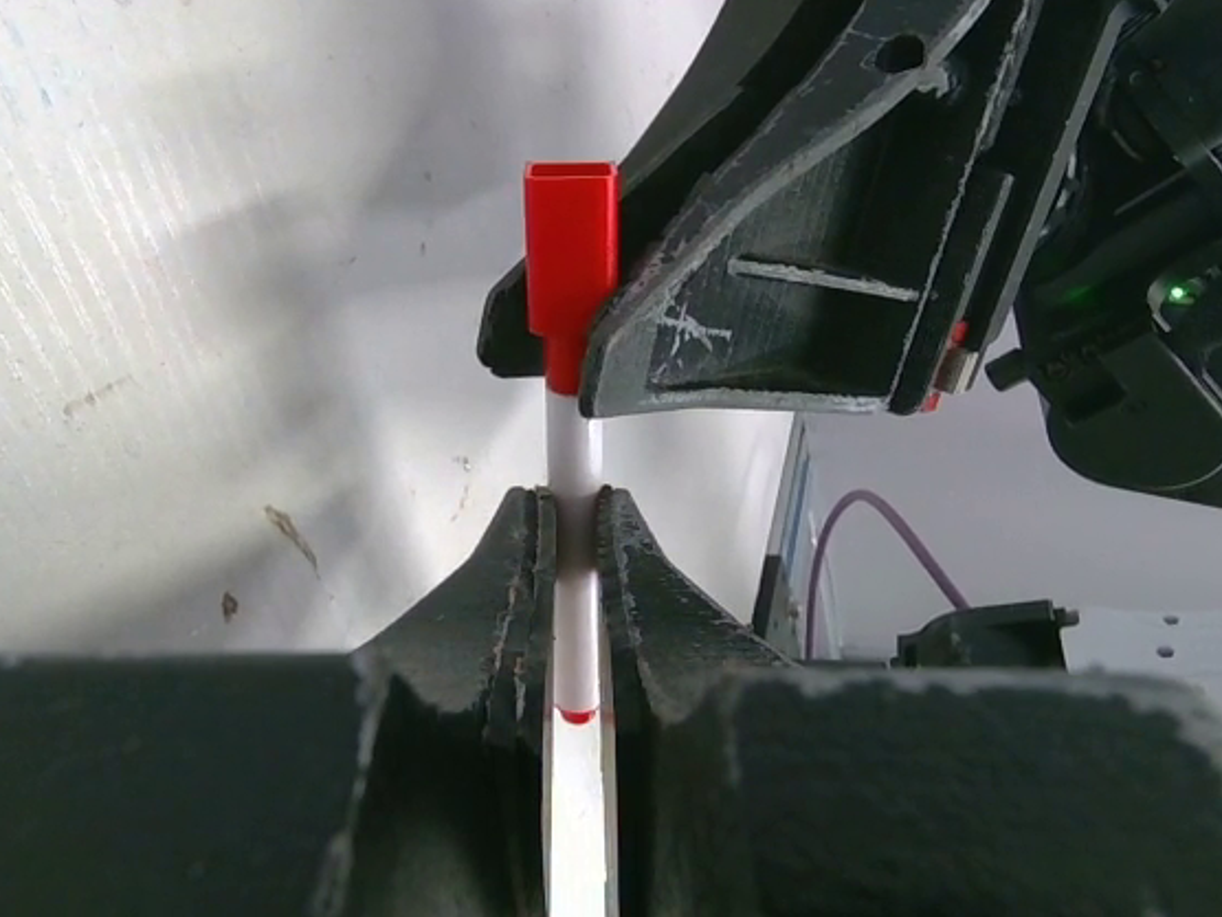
(1) So how long's the red square plastic cap?
Solution: 0.034 meters
(2) Ignore everything else; how wide is the red square plastic cap?
Solution: 0.013 meters
(3) In this picture, how far from the camera is the red square plastic cap?
Solution: 0.125 meters
